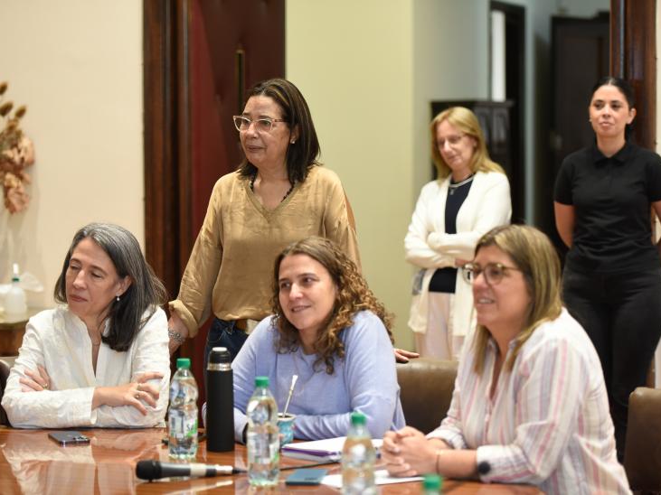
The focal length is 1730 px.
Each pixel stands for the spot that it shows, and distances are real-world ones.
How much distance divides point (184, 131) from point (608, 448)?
441cm

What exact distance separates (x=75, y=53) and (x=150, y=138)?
598mm

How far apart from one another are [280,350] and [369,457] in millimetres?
1265

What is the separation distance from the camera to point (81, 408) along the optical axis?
4658 millimetres

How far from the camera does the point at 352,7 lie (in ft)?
35.9

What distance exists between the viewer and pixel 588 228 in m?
6.88

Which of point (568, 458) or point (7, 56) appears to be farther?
point (7, 56)

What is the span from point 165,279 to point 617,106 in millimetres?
2372

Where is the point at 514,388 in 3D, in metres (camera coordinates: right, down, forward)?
(0.41, 0.31, 3.82)

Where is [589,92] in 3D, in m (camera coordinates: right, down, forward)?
(2.11, -1.27, 14.09)

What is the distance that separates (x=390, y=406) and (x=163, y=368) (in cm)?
85

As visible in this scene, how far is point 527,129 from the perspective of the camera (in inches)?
546

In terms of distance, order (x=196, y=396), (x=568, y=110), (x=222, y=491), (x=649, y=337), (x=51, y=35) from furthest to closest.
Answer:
1. (x=568, y=110)
2. (x=51, y=35)
3. (x=649, y=337)
4. (x=196, y=396)
5. (x=222, y=491)

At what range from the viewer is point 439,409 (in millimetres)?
4758

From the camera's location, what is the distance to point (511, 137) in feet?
41.4

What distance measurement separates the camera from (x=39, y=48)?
8.23 metres

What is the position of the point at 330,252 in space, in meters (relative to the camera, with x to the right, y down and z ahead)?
(0.00, 0.01, 4.74)

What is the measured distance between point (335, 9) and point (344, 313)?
660cm

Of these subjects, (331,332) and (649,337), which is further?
(649,337)

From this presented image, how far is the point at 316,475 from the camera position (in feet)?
12.1

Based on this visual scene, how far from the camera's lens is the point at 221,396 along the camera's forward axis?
4.18m

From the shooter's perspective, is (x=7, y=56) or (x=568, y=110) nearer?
(x=7, y=56)

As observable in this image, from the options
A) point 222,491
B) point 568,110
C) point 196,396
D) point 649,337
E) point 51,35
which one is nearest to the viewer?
point 222,491
